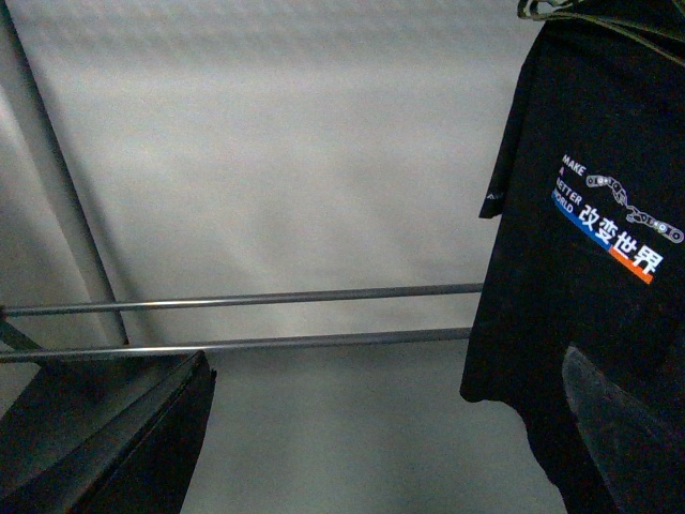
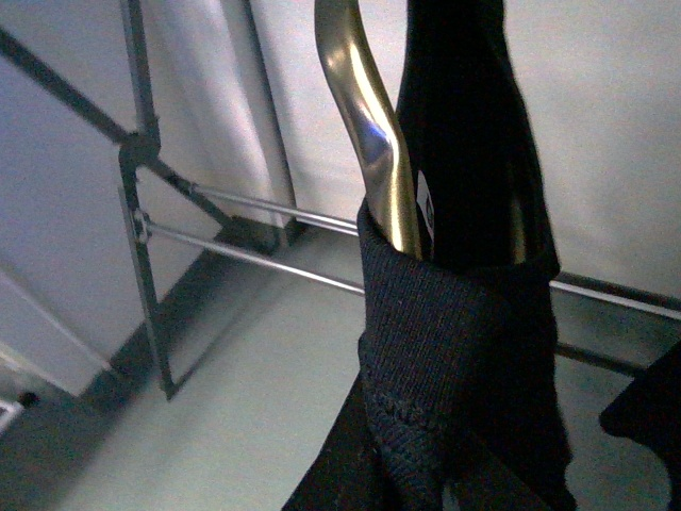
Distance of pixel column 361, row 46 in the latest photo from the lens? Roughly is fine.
About 8 cm from the camera.
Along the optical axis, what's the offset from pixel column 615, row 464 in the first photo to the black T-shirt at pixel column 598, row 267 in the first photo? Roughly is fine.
Close to 53 cm.
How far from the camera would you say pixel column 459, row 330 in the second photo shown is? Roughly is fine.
About 6 cm from the camera.
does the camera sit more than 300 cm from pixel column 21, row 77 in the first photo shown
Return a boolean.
false
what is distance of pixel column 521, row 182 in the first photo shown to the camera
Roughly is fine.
That's 71 cm.
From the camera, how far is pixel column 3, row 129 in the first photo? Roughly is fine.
116 cm, roughly.
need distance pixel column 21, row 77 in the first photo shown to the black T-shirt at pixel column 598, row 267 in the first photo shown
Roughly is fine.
Around 144 cm.
